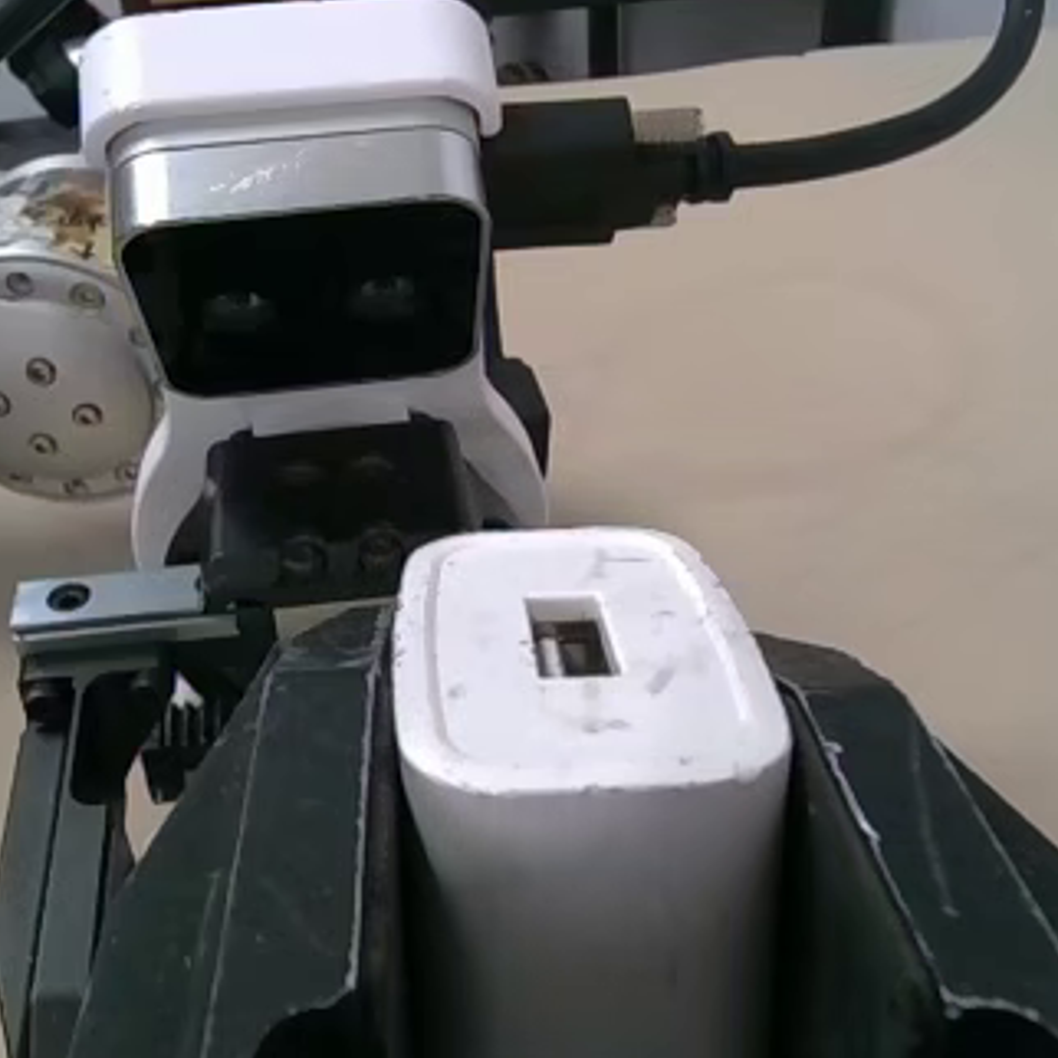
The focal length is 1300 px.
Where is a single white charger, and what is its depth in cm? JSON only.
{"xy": [576, 734], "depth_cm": 7.1}
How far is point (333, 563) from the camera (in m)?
0.169
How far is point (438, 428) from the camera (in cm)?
19.1
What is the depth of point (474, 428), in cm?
19.5
